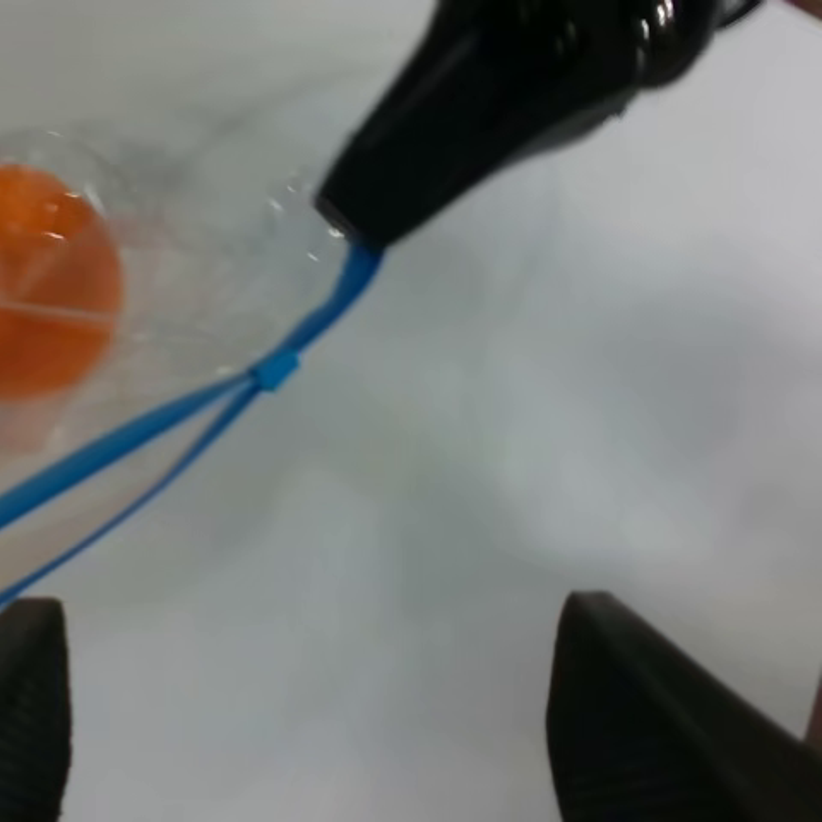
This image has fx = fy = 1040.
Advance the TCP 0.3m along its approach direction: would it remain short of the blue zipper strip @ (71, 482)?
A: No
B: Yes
A
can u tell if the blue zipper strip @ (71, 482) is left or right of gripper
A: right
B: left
B
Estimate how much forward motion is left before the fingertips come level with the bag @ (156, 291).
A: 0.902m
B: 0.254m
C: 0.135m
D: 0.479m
B
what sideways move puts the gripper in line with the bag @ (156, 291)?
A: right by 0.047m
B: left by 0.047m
B
